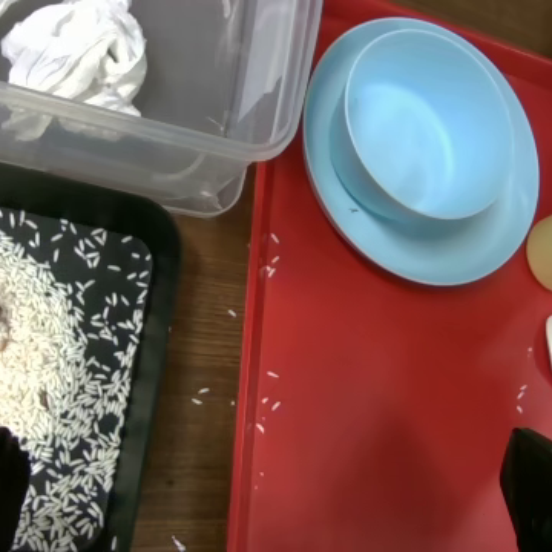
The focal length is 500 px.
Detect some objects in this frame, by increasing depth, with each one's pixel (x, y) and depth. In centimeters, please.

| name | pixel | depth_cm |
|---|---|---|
| light blue plate | [431, 252] | 33.5 |
| light blue bowl | [420, 129] | 34.9 |

